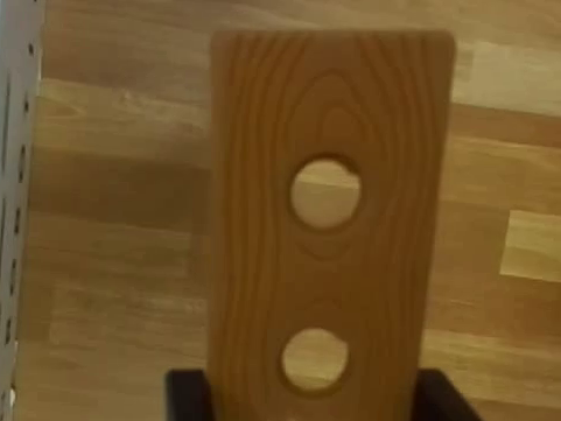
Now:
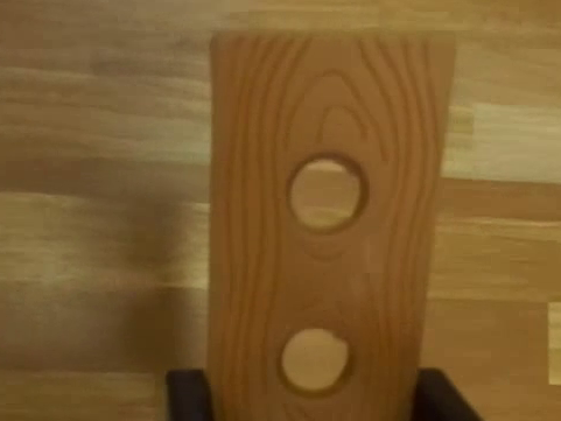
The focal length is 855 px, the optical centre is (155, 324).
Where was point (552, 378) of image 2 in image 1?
[502, 269]
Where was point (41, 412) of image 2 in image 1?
[107, 252]
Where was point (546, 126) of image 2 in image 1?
[534, 65]
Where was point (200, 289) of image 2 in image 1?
hidden
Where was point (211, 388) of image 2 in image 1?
on the gripper
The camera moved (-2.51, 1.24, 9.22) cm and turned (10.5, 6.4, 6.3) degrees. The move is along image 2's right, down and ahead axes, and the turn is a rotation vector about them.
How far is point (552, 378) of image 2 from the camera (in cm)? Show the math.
Match in image 1: (502, 269)
Lens distortion: small
Without the rotation = (502, 269) rotated by (-10.5, -6.4, -6.3) degrees = (396, 394)
Shift in x = 396 - 552 = -156 px
Pixels from centre = 396 - 155 = 241 px
Depth = (focal length * move right - pixels from centre * move ahead) / shift = (855 * (-2.51) - 241 * 9.22) / (-156) = (-2146.05 - 2222.02) / (-156) = -4368.07 / (-156) = 28.0 cm
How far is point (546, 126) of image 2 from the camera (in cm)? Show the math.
Match in image 1: (534, 65)
Lens distortion: small
Without the rotation = (534, 65) rotated by (-10.5, -6.4, -6.3) degrees = (393, 204)
Shift in x = 393 - 546 = -153 px
Pixels from centre = 393 - 155 = 238 px
Depth = (focal length * move right - pixels from centre * move ahead) / shift = (855 * (-2.51) - 238 * 9.22) / (-153) = (-2146.05 - 2194.36) / (-153) = -4340.41 / (-153) = 28.4 cm
